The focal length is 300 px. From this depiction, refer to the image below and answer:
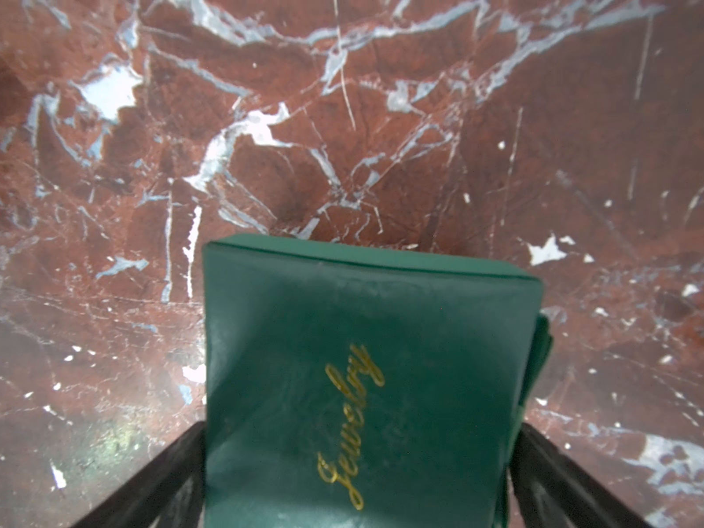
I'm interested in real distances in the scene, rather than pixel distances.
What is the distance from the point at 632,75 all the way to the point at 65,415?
9.59 inches

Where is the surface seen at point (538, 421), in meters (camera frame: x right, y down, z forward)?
(0.074, 0.058, 0.116)

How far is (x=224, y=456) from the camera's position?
0.082m

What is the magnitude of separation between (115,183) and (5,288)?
65 mm

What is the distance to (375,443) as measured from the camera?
0.078 meters

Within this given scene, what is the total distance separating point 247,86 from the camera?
9.9 centimetres

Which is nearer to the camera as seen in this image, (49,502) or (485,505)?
(485,505)

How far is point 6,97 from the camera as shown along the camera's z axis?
4.15 inches

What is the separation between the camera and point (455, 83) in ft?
0.310

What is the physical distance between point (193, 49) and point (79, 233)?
0.249ft

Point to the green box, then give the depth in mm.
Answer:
[357,310], 73 mm

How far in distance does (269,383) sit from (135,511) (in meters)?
0.035

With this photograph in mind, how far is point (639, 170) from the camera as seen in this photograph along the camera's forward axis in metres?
0.096

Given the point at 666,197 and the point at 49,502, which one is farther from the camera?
the point at 49,502

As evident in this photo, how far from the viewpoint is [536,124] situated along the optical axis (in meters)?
0.095

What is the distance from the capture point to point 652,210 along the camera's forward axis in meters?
0.098

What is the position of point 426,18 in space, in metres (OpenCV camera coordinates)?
(0.023, -0.071, 0.092)
